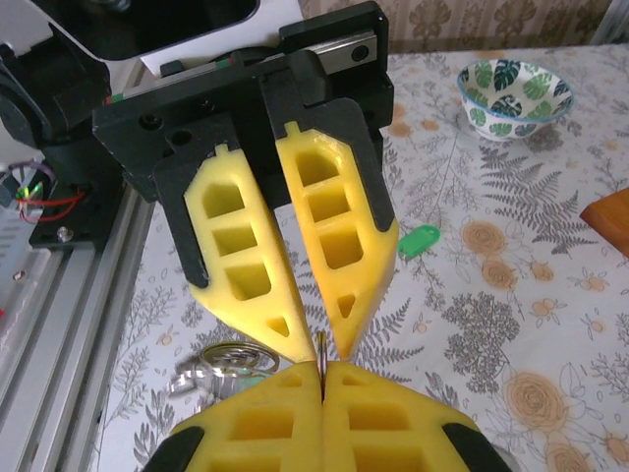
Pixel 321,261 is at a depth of 10.2 cm.
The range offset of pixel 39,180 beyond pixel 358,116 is 30.4 cm.
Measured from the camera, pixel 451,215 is 38.0 cm away.
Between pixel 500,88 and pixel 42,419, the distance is 56.3 cm.
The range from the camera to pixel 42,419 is 27.1 cm.
